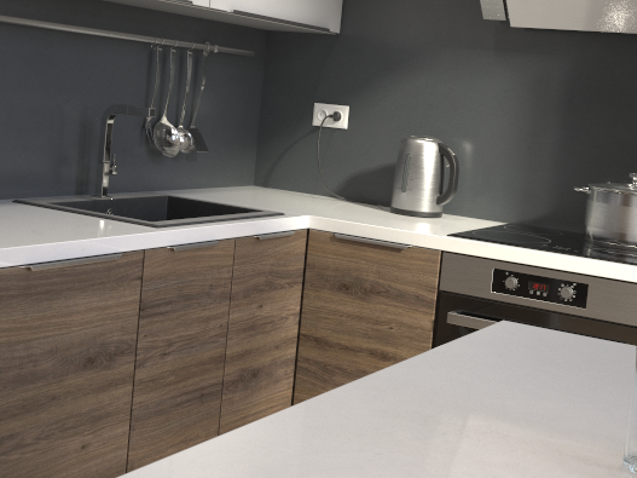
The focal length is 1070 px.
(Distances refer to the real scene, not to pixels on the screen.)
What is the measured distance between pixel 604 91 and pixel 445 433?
2.41 meters

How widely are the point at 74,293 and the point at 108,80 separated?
1.08 m

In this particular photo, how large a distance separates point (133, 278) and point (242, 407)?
2.29 ft

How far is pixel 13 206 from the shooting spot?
9.53ft

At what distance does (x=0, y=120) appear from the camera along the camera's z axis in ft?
9.73

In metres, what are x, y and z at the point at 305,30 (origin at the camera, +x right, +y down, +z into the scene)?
(-0.05, -0.76, 3.87)

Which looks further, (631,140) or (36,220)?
(631,140)

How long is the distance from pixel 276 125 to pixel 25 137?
1225 mm

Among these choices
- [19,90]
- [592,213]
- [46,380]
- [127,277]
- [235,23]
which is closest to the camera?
[46,380]

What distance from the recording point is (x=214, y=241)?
290 cm

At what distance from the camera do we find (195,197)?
353 cm

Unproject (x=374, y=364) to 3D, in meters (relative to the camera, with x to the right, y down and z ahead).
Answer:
(0.17, 0.38, 3.26)

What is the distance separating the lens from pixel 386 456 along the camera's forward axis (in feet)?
3.85

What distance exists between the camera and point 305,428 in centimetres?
124

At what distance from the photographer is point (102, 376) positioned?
2579 mm

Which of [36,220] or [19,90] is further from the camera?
[19,90]

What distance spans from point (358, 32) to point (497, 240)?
1138mm

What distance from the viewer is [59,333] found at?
2.43 m

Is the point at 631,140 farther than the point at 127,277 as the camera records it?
Yes

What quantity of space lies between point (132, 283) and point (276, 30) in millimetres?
1703

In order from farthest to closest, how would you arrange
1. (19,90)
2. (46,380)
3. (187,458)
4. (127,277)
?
(19,90), (127,277), (46,380), (187,458)

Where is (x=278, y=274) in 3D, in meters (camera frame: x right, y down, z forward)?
(-0.12, 0.10, 3.23)

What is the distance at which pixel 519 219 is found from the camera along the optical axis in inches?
143
